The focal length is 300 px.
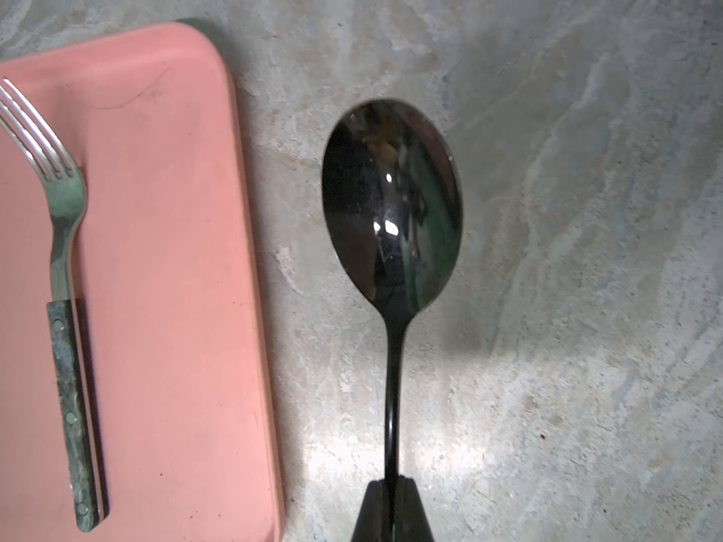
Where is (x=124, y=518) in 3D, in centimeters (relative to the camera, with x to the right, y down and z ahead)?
(-14.2, 13.9, 19.7)

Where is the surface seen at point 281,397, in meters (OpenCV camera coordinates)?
(-0.042, 0.063, 0.167)

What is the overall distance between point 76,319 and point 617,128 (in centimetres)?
27.7

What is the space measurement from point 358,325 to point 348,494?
0.302ft

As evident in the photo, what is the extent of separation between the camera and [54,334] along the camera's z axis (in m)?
0.171

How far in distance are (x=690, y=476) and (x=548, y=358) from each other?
0.298ft

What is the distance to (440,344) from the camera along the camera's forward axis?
0.492 feet

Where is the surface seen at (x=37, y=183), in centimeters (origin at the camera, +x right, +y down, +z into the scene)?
(-16.5, -4.2, 17.0)

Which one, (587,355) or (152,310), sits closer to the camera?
(587,355)

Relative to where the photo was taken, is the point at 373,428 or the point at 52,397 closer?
the point at 373,428

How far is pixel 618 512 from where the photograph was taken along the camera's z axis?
0.148 meters

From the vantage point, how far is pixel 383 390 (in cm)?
15.7

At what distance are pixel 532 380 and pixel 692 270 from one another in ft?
0.276

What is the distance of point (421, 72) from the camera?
5.23 inches

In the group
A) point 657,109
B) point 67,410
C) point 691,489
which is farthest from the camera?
point 67,410

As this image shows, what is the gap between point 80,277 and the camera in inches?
6.91

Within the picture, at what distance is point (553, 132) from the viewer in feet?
0.416

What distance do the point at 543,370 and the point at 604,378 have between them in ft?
0.095

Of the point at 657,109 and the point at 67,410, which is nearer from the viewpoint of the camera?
the point at 657,109

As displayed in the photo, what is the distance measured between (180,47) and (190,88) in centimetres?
1.7

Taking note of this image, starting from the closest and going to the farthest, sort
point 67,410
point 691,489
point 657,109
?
point 657,109 < point 691,489 < point 67,410

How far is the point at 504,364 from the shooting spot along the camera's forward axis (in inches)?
5.77

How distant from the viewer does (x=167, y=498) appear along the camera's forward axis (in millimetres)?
190
